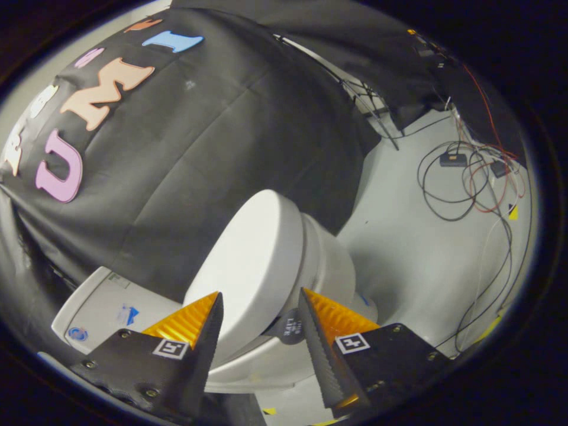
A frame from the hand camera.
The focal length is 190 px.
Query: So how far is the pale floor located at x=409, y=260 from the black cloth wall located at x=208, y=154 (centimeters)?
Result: 75.1 cm.
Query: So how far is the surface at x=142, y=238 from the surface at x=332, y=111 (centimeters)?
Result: 94.3 cm.
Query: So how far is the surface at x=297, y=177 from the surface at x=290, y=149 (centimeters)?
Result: 12.1 cm.
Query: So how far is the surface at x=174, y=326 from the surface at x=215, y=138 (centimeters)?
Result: 60.9 cm.
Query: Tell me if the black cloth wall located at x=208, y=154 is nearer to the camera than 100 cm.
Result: Yes.
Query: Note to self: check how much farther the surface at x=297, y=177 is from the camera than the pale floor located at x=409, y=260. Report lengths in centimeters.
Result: 18.4 cm.
